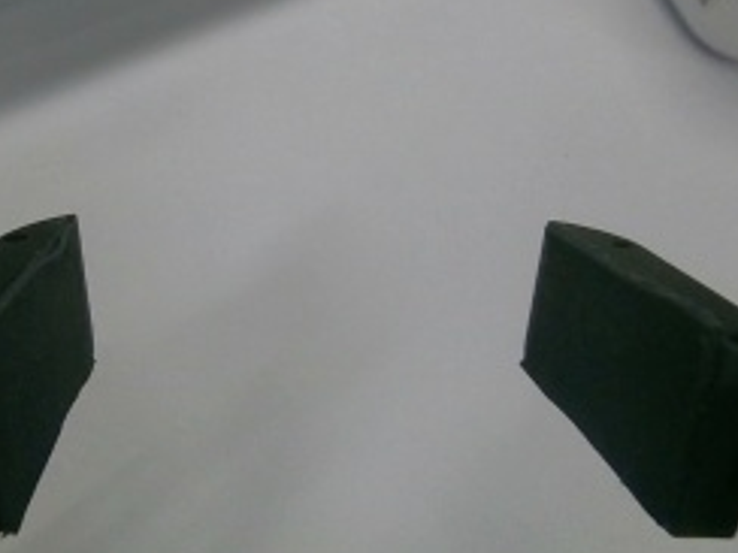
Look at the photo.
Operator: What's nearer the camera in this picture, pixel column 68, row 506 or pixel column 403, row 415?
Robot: Pixel column 68, row 506.
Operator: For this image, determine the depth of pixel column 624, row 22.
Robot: 11.7 inches.
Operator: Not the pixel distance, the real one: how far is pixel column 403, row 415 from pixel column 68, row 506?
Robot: 3.4 inches.
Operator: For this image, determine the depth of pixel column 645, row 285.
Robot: 3.5 inches.
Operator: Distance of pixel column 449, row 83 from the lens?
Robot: 9.7 inches.
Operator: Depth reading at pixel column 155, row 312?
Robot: 6.6 inches.
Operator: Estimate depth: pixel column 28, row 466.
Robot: 3.1 inches.
